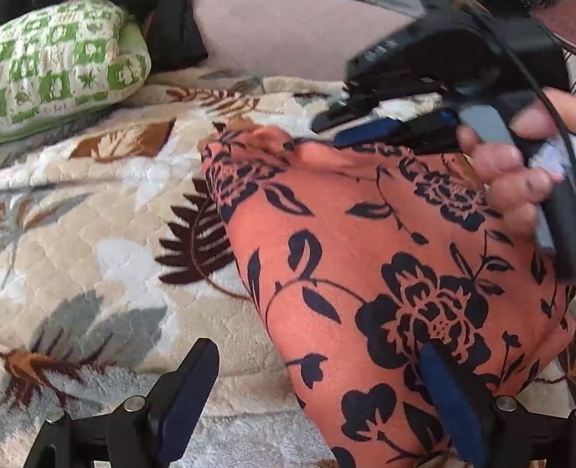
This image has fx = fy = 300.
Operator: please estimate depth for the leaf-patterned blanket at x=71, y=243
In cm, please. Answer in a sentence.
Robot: From the lens, the leaf-patterned blanket at x=71, y=243 is about 19.1 cm away.
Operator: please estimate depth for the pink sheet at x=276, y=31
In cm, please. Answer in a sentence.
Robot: From the lens, the pink sheet at x=276, y=31 is about 42.4 cm away.
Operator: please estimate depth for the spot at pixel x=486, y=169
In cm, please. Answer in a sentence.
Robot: From the lens, the spot at pixel x=486, y=169 is about 12.0 cm away.
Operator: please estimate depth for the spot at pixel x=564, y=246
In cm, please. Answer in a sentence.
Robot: From the lens, the spot at pixel x=564, y=246 is about 8.6 cm away.
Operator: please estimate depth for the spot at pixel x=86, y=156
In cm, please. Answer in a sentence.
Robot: From the lens, the spot at pixel x=86, y=156 is about 26.7 cm away.
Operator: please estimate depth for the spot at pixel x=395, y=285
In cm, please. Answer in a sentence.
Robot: From the lens, the spot at pixel x=395, y=285 is about 12.6 cm away.
